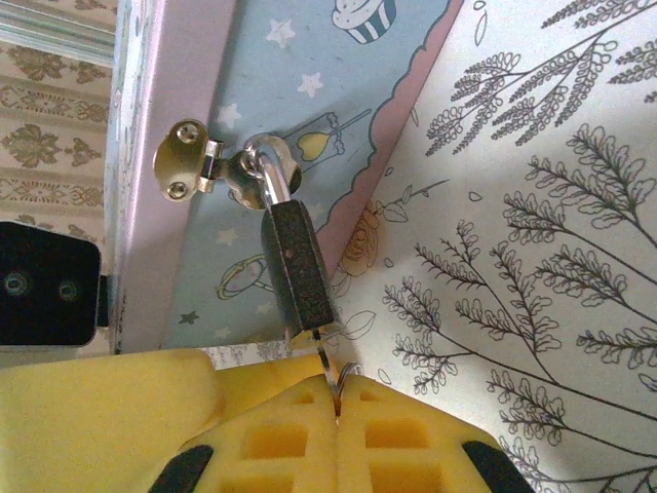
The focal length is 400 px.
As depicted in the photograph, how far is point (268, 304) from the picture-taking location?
0.529 ft

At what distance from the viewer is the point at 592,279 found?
0.079 meters

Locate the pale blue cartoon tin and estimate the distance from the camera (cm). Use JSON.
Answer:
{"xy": [308, 82], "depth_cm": 10.3}

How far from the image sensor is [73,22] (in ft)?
2.042

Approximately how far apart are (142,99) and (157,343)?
0.089 m

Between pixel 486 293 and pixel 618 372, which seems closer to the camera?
pixel 618 372

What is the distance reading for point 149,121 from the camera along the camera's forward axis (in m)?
0.091

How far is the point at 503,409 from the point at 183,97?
0.341ft

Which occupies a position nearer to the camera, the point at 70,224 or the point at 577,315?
the point at 577,315

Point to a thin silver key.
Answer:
(326, 362)

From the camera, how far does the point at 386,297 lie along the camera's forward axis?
0.431 feet

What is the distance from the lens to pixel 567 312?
0.271ft

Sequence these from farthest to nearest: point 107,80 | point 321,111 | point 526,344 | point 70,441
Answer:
point 107,80 > point 321,111 > point 526,344 > point 70,441

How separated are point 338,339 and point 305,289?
0.251 ft

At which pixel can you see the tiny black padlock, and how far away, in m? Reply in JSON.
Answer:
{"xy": [298, 262], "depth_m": 0.085}

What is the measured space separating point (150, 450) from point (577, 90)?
4.36 inches

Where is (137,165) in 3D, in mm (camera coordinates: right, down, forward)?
(-49, -20, 99)

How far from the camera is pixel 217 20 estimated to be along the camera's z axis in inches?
3.26

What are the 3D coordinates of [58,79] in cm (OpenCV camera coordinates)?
(-44.1, -26.8, 63.8)

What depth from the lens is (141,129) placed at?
3.68 inches
